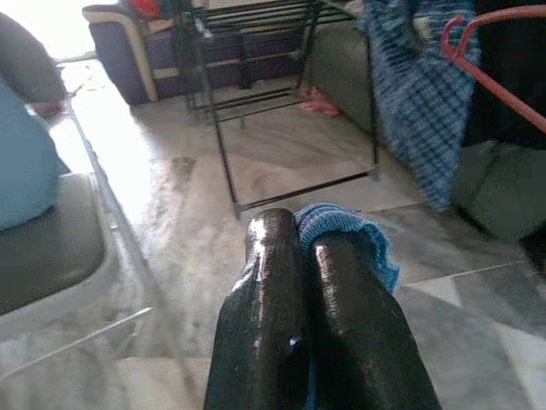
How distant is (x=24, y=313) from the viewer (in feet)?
1.547

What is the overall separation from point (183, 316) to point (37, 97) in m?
0.577

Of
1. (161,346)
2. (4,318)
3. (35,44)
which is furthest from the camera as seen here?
(161,346)

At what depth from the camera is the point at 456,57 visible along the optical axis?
0.522 meters

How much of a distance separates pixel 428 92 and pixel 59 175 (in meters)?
0.678

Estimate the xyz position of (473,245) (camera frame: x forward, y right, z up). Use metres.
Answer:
(1.022, 0.581, -0.118)

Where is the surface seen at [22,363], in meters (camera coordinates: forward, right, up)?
(0.820, -0.601, -0.373)

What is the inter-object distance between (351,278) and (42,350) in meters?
1.023

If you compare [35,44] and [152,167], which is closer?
[35,44]

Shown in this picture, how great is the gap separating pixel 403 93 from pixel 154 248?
2.642 feet

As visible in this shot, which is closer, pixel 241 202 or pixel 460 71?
pixel 460 71

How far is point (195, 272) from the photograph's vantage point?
38.70 inches

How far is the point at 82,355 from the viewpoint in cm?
82.3

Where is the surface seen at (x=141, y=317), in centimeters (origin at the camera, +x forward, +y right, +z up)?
(88.5, -34.6, -28.6)

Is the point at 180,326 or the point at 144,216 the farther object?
the point at 144,216

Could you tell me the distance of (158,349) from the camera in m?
0.823

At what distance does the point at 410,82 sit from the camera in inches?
24.18

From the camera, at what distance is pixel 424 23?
0.552m

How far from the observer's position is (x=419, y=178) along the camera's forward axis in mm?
685

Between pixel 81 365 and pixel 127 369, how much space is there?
11.4 cm

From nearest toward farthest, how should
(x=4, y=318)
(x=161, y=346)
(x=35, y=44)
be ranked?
(x=4, y=318) < (x=35, y=44) < (x=161, y=346)

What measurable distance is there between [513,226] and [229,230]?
798 mm

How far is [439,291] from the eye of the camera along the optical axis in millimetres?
914
